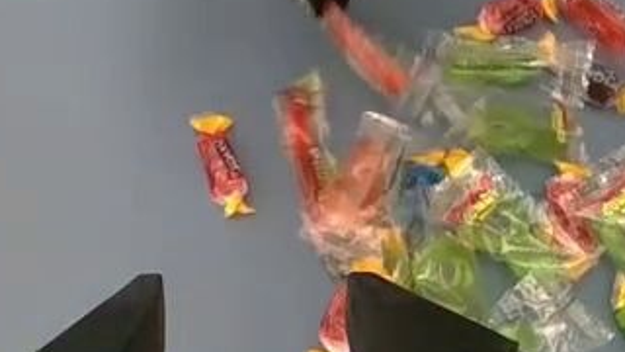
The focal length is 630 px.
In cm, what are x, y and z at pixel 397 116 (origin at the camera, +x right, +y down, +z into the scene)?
(3.9, -2.8, 31.9)

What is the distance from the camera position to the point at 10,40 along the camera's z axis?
32.0 cm

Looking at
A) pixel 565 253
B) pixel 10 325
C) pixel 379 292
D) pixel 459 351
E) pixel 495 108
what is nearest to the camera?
pixel 459 351

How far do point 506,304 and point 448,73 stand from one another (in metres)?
0.116

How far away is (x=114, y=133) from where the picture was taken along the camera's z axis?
30.2cm

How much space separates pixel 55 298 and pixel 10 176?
0.219ft

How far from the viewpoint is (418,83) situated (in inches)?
12.91

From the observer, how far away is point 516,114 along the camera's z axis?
12.56 inches

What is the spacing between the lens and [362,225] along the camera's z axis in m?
0.289

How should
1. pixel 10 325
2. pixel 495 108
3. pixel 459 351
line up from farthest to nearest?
pixel 495 108 → pixel 10 325 → pixel 459 351

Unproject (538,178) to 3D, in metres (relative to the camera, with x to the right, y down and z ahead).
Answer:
(0.100, 0.002, 0.311)

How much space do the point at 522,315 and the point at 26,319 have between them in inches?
8.39

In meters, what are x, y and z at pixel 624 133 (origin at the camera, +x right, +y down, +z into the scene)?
(0.143, -0.019, 0.327)

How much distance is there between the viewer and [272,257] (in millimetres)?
285

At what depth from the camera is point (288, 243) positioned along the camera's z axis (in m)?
0.288

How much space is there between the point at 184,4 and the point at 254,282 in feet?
0.515

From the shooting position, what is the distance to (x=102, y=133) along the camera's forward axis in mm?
302

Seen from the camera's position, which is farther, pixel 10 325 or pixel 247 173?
pixel 247 173

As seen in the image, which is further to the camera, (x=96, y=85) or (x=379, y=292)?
(x=96, y=85)

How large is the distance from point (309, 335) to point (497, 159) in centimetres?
12.1

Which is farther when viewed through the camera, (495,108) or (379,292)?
(495,108)

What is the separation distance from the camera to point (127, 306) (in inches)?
3.44

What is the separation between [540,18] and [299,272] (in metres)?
0.185
